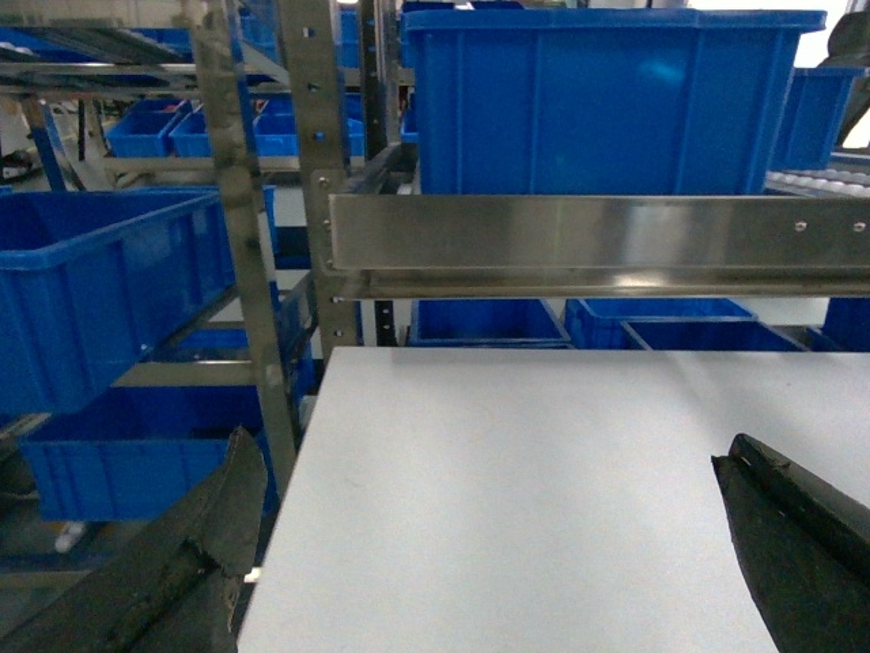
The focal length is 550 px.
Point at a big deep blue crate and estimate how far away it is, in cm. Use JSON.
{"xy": [666, 108], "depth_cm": 48.8}
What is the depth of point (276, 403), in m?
0.73
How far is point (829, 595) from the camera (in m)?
0.07
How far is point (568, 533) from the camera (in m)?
0.40
